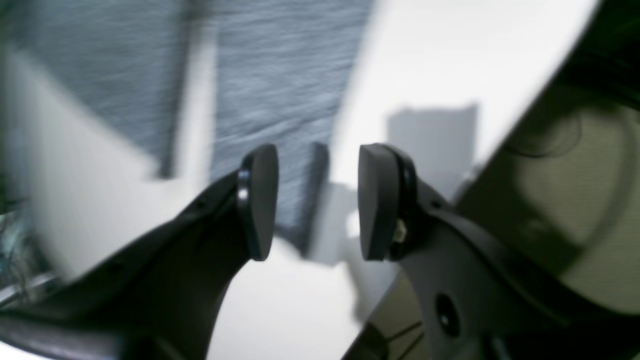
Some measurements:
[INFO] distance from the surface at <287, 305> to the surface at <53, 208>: 0.580 meters.
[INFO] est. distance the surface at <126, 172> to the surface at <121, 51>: 0.124 meters.
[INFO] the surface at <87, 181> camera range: 0.371 meters.
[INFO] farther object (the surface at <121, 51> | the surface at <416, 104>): The surface at <121, 51>.
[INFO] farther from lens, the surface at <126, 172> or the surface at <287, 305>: The surface at <126, 172>.
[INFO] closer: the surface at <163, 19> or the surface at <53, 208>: The surface at <163, 19>.
